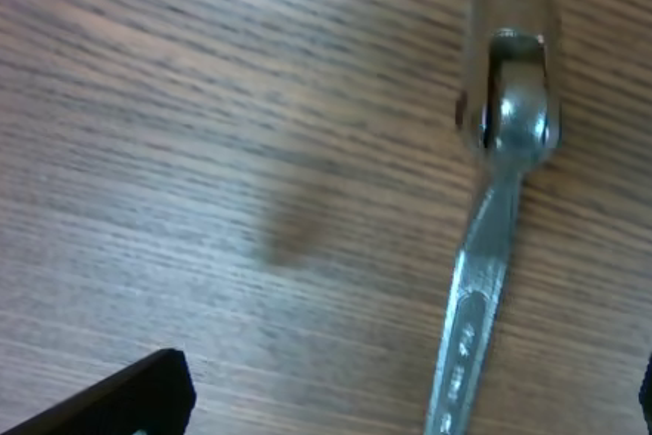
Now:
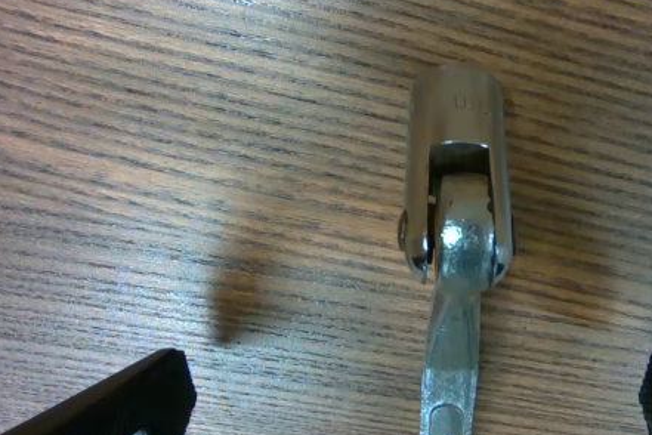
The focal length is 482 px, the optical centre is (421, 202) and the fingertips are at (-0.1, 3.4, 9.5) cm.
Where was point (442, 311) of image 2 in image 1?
[486, 194]
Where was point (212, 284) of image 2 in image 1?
[262, 175]
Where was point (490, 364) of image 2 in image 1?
[510, 275]
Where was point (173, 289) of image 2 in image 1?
[225, 178]
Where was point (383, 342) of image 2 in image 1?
[414, 245]
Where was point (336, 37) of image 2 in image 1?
out of view
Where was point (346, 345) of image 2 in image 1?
[379, 245]
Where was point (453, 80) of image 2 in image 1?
out of view
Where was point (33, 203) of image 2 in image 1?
[102, 80]
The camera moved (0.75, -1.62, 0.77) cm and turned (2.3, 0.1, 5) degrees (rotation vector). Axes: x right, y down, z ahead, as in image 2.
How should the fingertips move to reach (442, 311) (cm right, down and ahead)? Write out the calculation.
In image 1: (486, 194)
Lens distortion: small
Without the rotation = (486, 194) rotated by (-2.3, -0.1, -5) degrees = (485, 208)
Parallax in y = 208 − 311 = -103 px
Pixels from centre = 208 − 202 = 6 px
Depth = (focal length × move down − pixels from centre × move ahead) ÷ parallax = (482 × (-1.62) − 6 × 0.77) ÷ (-103) = (-780.84 − 4.62) ÷ (-103) = -785.46 ÷ (-103) = 7.6 cm
Right of the camera = (x − centre x) × depth ÷ focal length = (442 − 421) × 7.6 ÷ 482 = 0.3 cm
Down from the camera = (y − centre y) × depth ÷ focal length = (311 − 202) × 7.6 ÷ 482 = 1.7 cm
Offset = (right, down, depth) − fingertips = (0.3, 1.7, 7.6) − (-0.1, 3.4, 9.5) = (0.4, -1.7, -1.9) cm
Would the fingertips close on that exact spot? no
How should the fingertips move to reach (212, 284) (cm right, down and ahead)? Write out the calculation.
In image 1: (262, 175)
Lens distortion: small
Without the rotation = (262, 175) rotated by (-2.3, -0.1, -5) degrees = (260, 208)
Parallax in y = 208 − 284 = -76 px
Pixels from centre = 208 − 202 = 6 px
Depth = (focal length × move down − pixels from centre × move ahead) ÷ parallax = (482 × (-1.62) − 6 × 0.77) ÷ (-76) = (-780.84 − 4.62) ÷ (-76) = -785.46 ÷ (-76) = 10.3 cm
Right of the camera = (x − centre x) × depth ÷ focal length = (212 − 421) × 10.3 ÷ 482 = -4.5 cm
Down from the camera = (y − centre y) × depth ÷ focal length = (284 − 202) × 10.3 ÷ 482 = 1.8 cm
Offset = (right, down, depth) − fingertips = (-4.5, 1.8, 10.3) − (-0.1, 3.4, 9.5) = (-4.4, -1.6, 0.8) cm
Would the fingertips close on that exact spot? maybe
